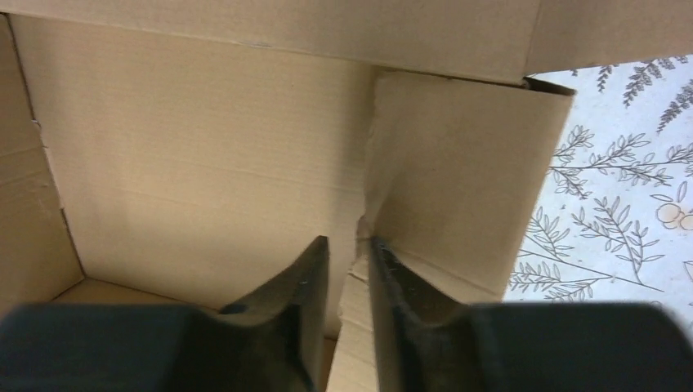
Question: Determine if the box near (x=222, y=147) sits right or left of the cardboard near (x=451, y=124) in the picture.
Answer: Left

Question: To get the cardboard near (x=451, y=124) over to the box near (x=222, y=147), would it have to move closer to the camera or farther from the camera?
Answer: Farther

